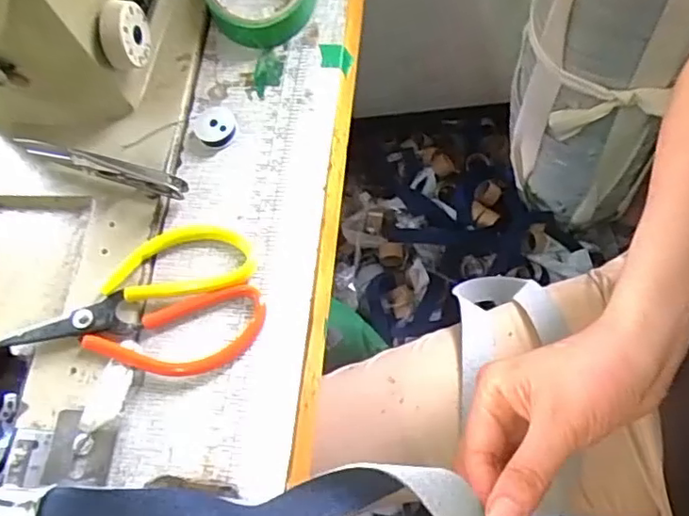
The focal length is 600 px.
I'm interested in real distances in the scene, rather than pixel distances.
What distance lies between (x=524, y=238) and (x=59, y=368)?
0.818 metres

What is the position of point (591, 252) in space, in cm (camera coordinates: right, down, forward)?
(41.2, -0.9, 100.8)

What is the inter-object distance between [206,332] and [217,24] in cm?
23.0

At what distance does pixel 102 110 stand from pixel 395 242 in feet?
2.157

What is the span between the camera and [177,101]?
42.3 centimetres

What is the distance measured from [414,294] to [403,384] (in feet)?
1.689

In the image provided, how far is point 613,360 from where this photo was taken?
30.8 centimetres

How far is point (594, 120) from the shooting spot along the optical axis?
0.728 metres

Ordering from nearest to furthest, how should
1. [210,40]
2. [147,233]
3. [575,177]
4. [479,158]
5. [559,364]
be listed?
1. [559,364]
2. [147,233]
3. [210,40]
4. [575,177]
5. [479,158]

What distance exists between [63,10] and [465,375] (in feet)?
1.208

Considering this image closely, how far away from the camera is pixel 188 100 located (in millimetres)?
425

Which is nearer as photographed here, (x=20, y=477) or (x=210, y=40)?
(x=20, y=477)

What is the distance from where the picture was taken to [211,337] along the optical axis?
1.163 feet

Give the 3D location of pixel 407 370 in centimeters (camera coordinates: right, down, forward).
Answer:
(5.2, 9.2, 49.3)

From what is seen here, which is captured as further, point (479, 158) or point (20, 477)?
point (479, 158)

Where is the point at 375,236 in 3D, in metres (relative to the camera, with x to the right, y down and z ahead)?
(0.053, -0.036, 1.029)

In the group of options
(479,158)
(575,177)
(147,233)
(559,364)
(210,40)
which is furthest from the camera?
(479,158)

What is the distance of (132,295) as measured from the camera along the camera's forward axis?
0.360m

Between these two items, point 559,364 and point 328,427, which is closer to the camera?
point 559,364

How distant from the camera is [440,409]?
0.469 meters

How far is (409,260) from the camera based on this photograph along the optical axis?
1.016 meters

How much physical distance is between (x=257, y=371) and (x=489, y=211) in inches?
29.18

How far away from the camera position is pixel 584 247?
1.006 metres
